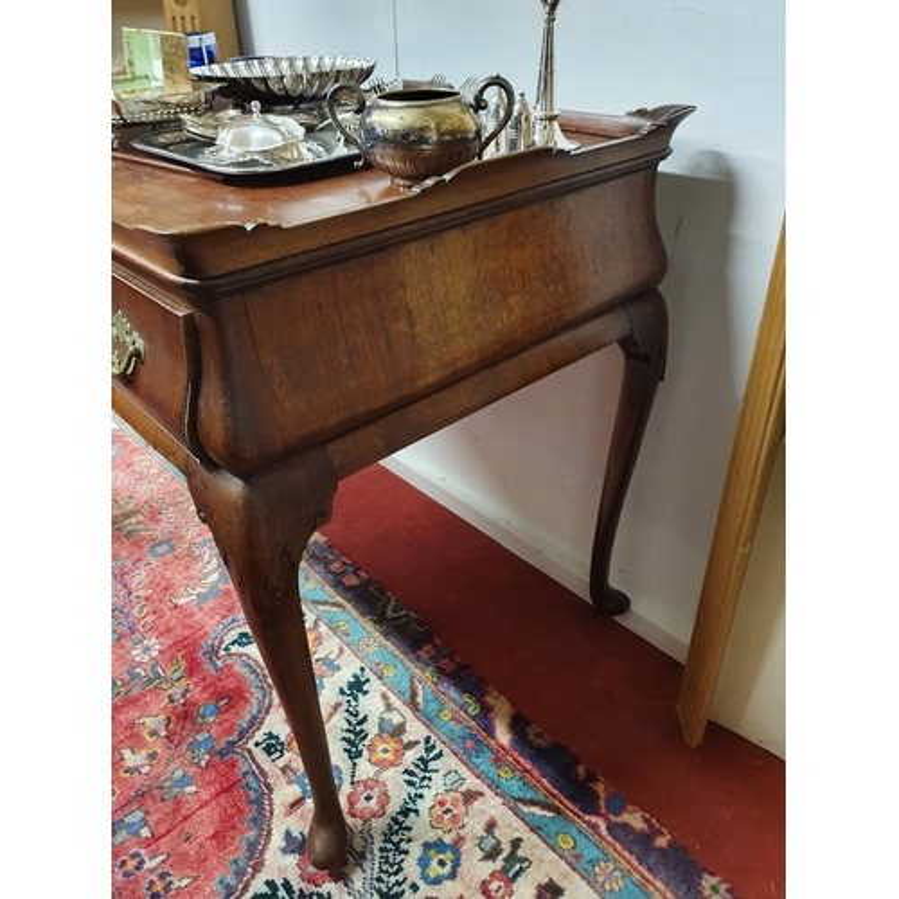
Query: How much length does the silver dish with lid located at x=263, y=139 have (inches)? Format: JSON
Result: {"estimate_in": 4.9}
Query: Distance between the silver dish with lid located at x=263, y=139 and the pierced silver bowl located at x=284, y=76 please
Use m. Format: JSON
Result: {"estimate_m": 0.178}
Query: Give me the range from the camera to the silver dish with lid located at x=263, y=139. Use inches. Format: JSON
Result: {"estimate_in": 54.5}
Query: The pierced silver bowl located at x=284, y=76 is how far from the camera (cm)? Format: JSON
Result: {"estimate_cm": 151.7}
